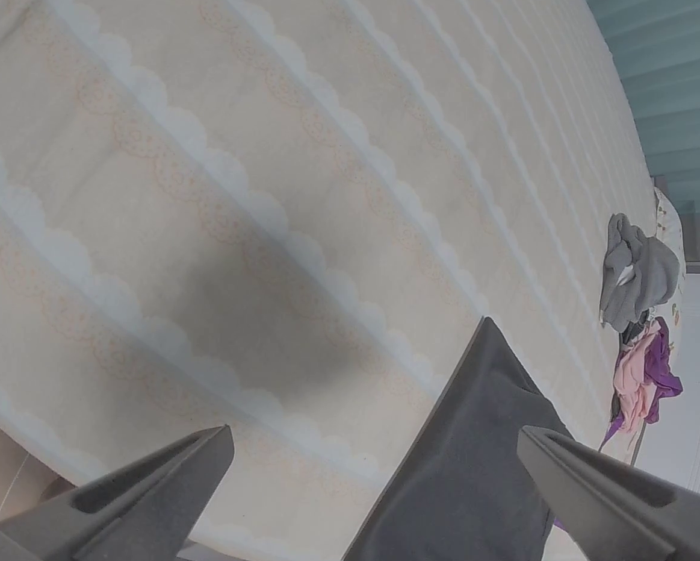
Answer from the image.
Question: pixel 572,175 vs pixel 616,76, which is further away
Answer: pixel 616,76

Question: Next: pixel 582,34 or pixel 508,283, which is closer to the camera?
Answer: pixel 508,283

Question: Please verify whether the lens is less than 21 centimeters from pixel 508,154.
Answer: no

Question: Pixel 572,175 to pixel 616,76, how far? [cm]
Answer: 79.5

Question: How much distance separates the camera from pixel 288,9? [cm]
Answer: 15.2

Question: What is the distance between the camera and pixel 580,86? [cm]
Answer: 42.1

Question: What's the length of the vector from pixel 288,9 to pixel 508,154? [cm]
Answer: 22.8

